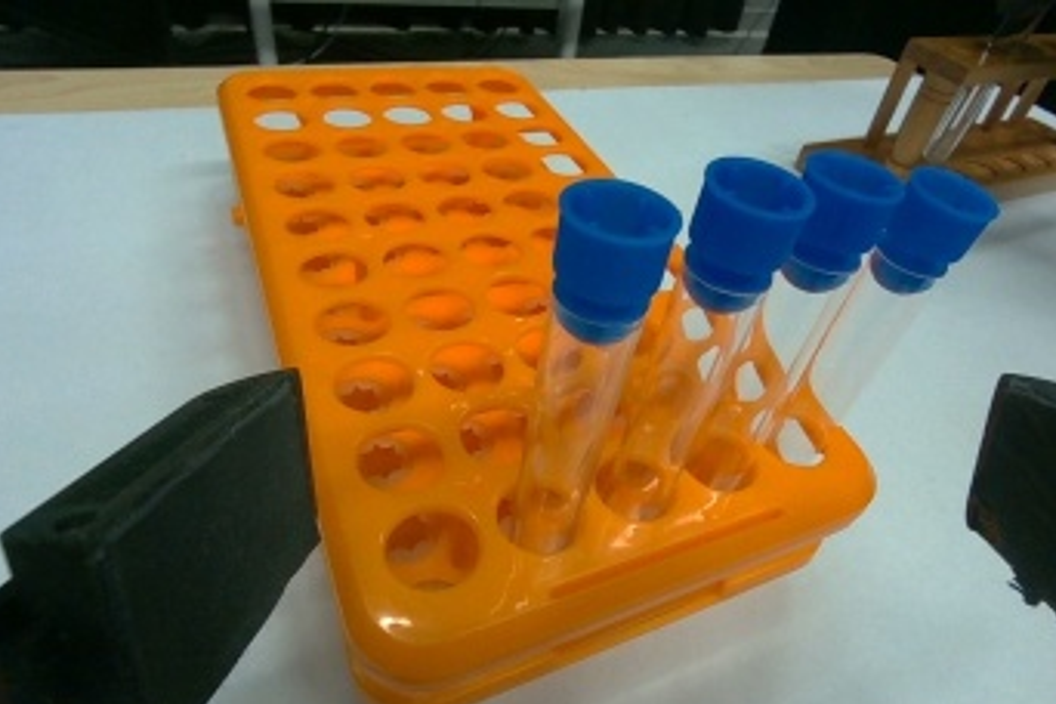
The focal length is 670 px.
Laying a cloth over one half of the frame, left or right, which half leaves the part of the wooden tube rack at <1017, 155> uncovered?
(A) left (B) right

A

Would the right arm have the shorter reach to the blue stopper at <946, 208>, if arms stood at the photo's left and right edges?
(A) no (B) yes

B

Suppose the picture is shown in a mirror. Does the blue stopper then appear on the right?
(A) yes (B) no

B

